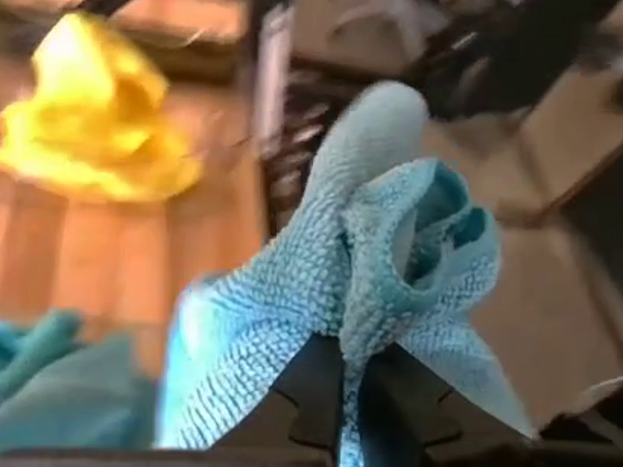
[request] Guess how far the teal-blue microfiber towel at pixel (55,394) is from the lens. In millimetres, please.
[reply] About 260 millimetres.
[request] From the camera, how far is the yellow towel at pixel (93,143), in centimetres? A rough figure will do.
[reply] About 43 centimetres.
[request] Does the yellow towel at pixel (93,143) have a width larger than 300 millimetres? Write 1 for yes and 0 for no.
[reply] 0
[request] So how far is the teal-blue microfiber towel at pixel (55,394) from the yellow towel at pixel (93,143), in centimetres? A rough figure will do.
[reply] About 25 centimetres.
